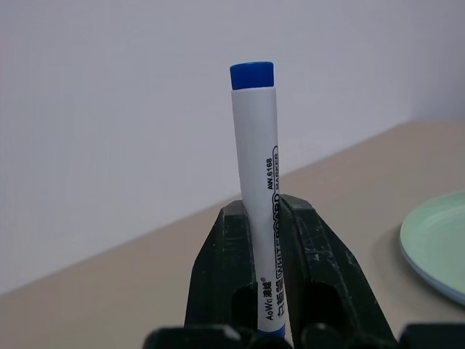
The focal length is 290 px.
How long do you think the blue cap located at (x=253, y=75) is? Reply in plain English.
Based on the photo, the length of the blue cap located at (x=253, y=75) is estimated at 13 millimetres.
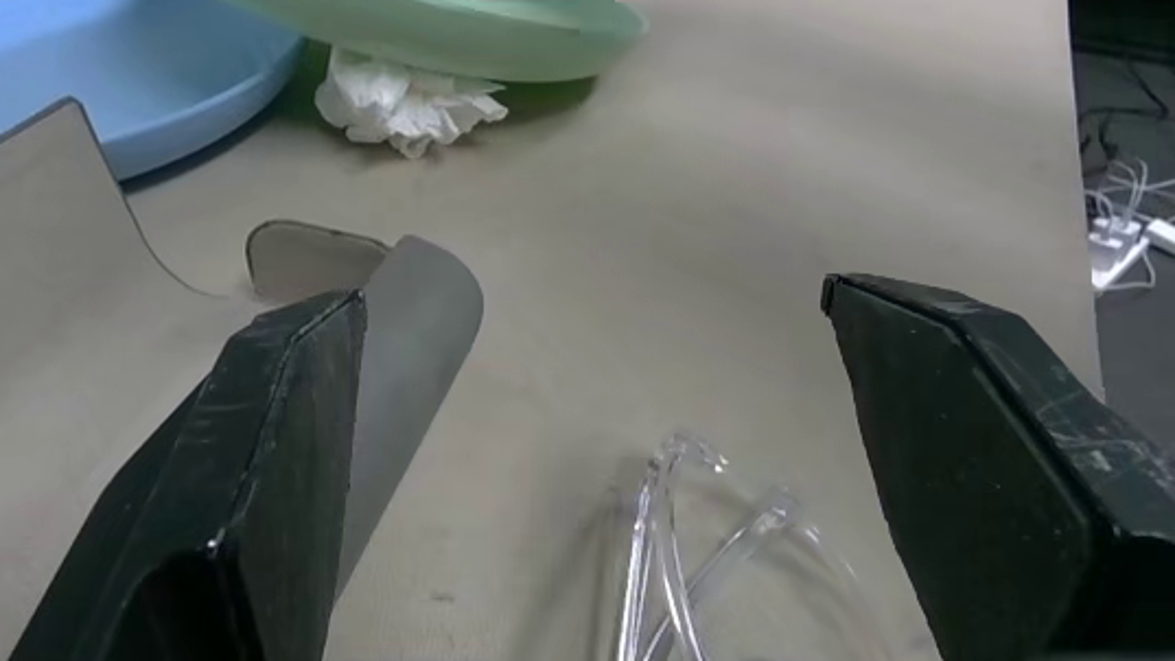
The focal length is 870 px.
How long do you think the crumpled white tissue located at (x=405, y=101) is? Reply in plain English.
Based on the photo, the length of the crumpled white tissue located at (x=405, y=101) is estimated at 52 millimetres.
